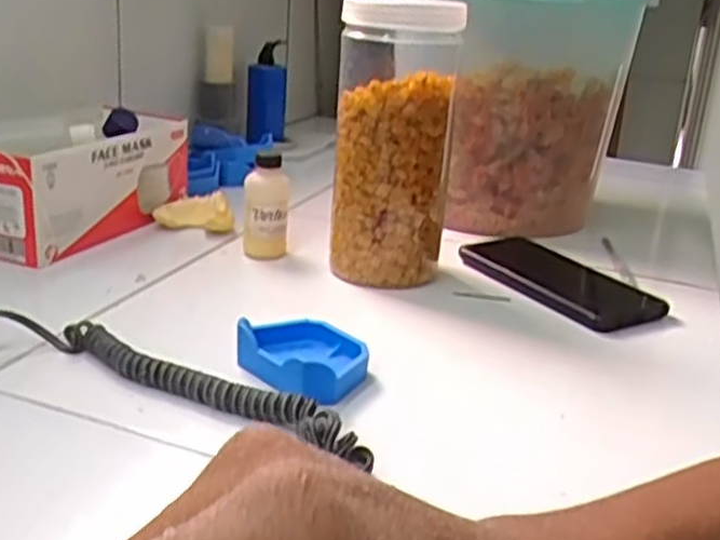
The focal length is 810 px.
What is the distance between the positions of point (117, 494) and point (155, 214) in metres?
0.379

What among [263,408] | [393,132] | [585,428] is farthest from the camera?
[393,132]

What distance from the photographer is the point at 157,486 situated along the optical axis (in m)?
0.374

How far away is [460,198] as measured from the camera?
764 mm

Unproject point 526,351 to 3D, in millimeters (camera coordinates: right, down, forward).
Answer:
(111, 55, 548)

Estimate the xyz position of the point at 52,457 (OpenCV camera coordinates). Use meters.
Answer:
(-0.149, 0.091, 0.392)

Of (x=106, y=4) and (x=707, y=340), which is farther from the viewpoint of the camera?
(x=106, y=4)

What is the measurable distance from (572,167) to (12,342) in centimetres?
51.1

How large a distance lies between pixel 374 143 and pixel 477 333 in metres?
0.154

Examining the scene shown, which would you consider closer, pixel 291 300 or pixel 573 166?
pixel 291 300

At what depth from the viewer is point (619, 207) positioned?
0.934 metres

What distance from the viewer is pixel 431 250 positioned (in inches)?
25.01

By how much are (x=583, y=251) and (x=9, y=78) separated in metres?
0.626

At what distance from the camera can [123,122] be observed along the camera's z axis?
685 millimetres

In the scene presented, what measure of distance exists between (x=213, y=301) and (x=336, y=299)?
0.115 metres

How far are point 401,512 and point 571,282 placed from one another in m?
0.516

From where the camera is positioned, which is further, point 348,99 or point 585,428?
point 348,99

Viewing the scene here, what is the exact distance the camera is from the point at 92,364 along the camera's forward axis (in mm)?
474

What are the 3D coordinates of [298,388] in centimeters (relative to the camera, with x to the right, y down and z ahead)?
(-3.5, 6.6, 45.5)

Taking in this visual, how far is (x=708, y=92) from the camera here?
2.487 metres

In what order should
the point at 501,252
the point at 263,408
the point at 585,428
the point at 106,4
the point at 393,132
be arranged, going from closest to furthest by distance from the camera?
the point at 263,408
the point at 585,428
the point at 393,132
the point at 501,252
the point at 106,4

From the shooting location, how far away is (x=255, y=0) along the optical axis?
104.3cm

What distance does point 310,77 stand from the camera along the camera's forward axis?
49.62 inches
